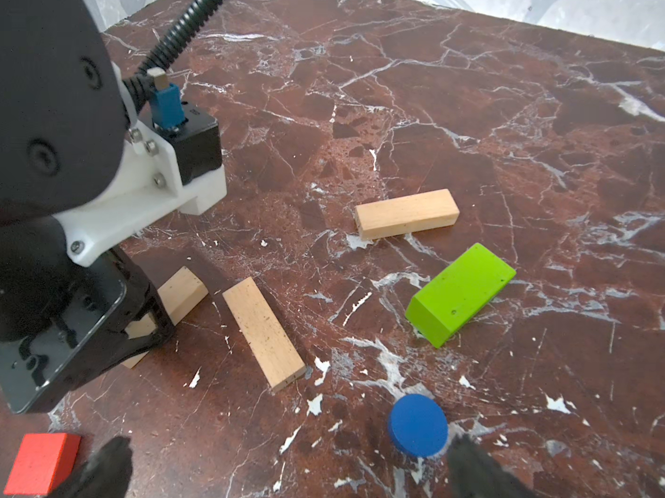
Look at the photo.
Query: In the actual world, the short pale grooved wood block @ (183, 290) is how far from the red cube @ (45, 461)?
Result: 4.9 inches
Query: From this photo, how wide is the plank @ (274, 351)?
Result: 1.0 inches
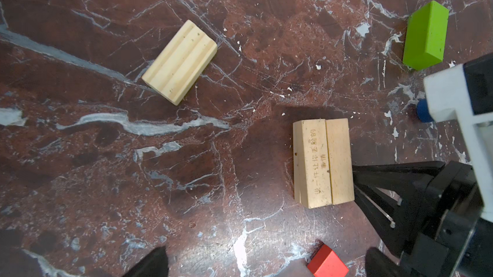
Query: In the actual world, the red cube @ (326, 266) is how far from the lime-green block @ (426, 30)?
Result: 10.7 inches
